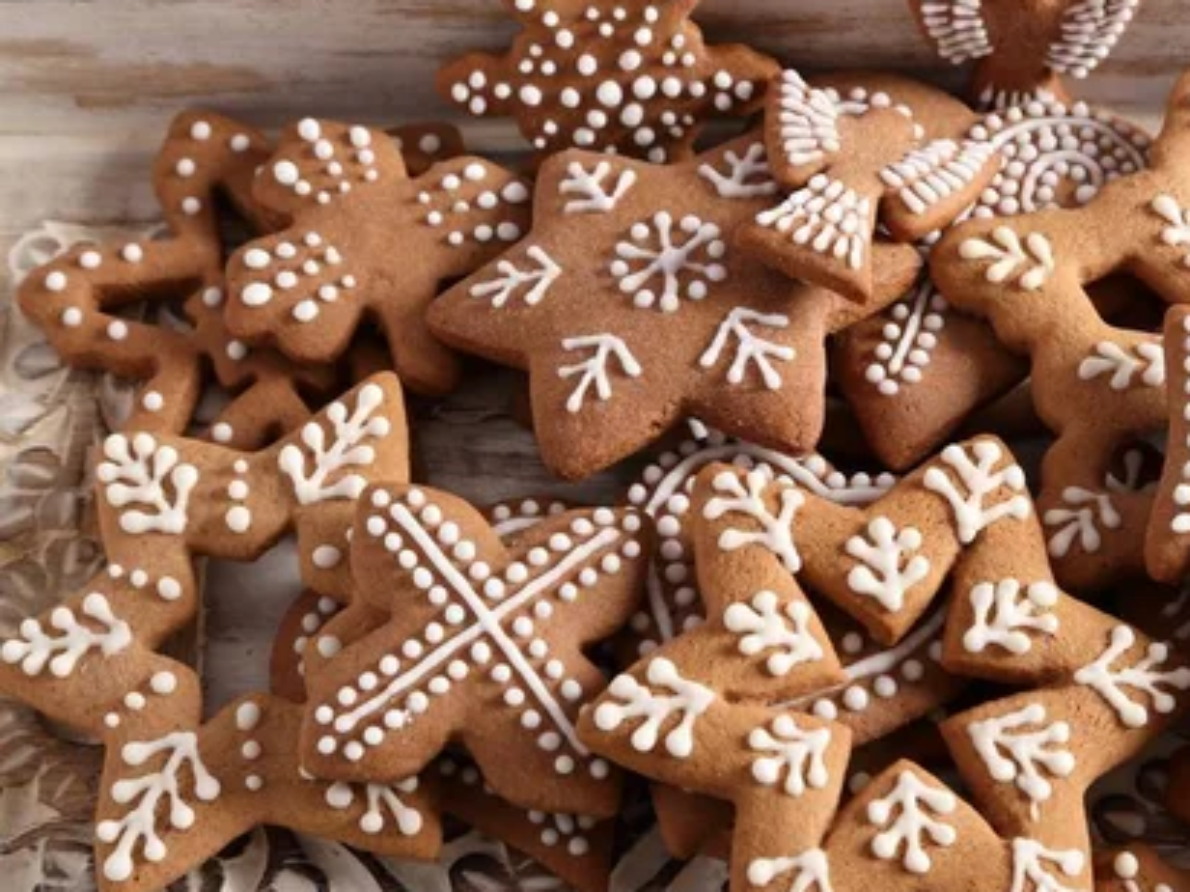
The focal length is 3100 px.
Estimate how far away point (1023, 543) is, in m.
0.508
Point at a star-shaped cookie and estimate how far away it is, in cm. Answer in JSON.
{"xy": [655, 308], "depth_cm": 52.8}
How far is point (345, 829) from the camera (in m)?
0.503
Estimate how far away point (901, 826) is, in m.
0.489
